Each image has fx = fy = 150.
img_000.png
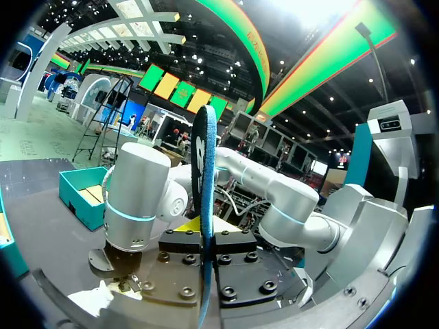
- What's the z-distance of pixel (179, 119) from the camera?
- roughly 619 cm
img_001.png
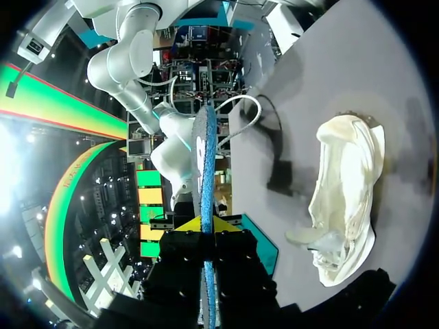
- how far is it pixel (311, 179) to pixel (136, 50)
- roughly 51 cm
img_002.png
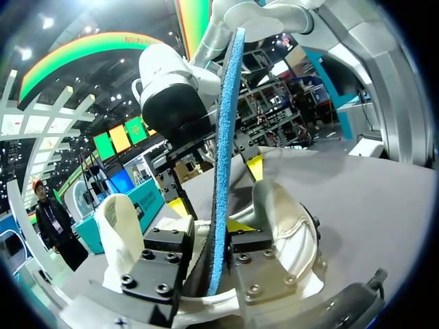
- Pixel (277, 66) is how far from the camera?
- roughly 414 cm
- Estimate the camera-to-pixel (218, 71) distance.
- roughly 58 cm
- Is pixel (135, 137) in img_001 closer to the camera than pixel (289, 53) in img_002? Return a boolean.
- true
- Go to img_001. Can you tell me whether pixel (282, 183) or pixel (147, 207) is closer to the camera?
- pixel (282, 183)
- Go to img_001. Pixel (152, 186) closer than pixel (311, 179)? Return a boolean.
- false
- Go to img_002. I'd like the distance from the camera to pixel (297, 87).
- roughly 316 cm
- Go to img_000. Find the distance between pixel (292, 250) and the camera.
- roughly 264 cm
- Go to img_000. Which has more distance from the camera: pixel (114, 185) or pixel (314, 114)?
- pixel (314, 114)
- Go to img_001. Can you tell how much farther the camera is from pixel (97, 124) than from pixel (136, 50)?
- roughly 352 cm
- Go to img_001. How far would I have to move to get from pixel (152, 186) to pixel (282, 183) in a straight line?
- roughly 702 cm
